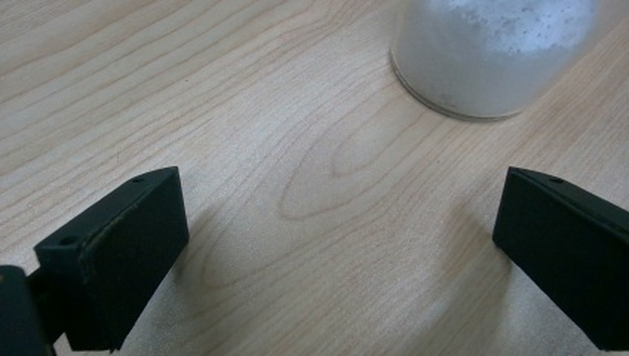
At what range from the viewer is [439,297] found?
10.3cm

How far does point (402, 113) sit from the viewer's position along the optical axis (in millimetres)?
134

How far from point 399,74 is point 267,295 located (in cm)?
10.4

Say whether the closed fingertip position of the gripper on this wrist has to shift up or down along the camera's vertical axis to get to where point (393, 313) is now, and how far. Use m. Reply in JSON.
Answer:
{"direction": "down", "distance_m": 0.035}

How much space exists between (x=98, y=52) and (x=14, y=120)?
0.045 metres

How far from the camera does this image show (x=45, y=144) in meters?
0.126

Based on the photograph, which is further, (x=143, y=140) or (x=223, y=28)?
(x=223, y=28)

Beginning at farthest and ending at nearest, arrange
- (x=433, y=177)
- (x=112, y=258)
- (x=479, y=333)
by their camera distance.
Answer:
(x=433, y=177) → (x=479, y=333) → (x=112, y=258)

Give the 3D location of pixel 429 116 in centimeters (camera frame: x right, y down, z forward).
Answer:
(4.8, -2.6, 13.3)

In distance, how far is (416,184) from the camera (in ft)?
0.394

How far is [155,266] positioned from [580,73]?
184 mm

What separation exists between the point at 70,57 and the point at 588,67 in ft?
0.774

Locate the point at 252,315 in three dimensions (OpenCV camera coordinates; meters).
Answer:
(-0.019, 0.043, 0.100)

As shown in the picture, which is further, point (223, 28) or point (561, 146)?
point (223, 28)

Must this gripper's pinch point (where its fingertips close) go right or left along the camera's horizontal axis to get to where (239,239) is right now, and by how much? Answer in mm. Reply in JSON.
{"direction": "left", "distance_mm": 35}

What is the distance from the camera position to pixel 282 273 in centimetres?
10.6

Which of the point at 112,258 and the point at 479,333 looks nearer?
the point at 112,258

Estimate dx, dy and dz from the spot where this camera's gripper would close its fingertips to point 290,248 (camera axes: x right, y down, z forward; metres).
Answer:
(-0.018, 0.016, -0.004)

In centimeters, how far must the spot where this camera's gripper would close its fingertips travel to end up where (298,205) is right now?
1.6

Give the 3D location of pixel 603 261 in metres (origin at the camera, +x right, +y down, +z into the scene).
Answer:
(0.057, 0.017, 0.063)

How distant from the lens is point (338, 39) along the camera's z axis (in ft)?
0.496

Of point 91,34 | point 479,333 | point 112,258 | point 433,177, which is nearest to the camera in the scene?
point 112,258

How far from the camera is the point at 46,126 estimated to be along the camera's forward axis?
0.130m

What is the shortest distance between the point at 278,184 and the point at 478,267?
0.075 metres

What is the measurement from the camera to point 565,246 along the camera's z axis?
71 mm

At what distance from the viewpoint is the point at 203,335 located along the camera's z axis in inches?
3.85
